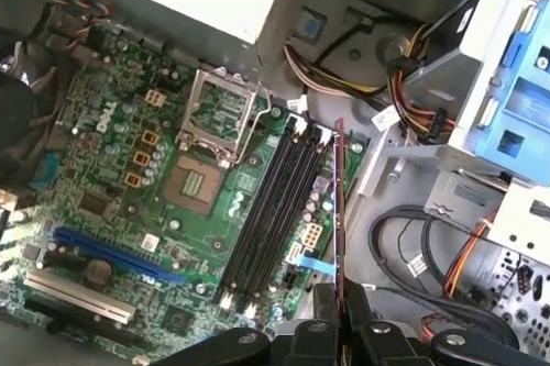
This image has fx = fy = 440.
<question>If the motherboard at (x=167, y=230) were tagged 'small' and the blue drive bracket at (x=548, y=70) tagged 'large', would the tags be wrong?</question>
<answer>yes</answer>
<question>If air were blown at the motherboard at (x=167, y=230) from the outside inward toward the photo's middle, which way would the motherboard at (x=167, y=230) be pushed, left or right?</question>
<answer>right</answer>
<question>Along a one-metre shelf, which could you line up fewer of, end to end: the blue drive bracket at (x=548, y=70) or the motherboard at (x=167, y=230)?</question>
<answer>the motherboard</answer>
